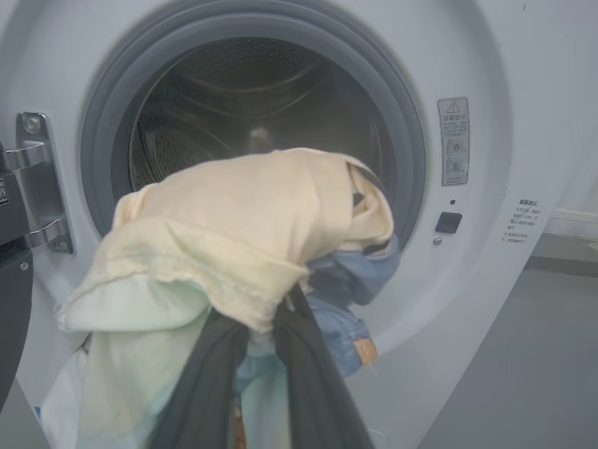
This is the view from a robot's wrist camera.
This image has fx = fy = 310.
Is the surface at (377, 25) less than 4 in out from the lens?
no
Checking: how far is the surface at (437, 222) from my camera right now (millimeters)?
313
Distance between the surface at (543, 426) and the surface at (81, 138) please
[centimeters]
90.2
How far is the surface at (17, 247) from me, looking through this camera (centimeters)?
22.5
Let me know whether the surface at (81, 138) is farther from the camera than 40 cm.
no
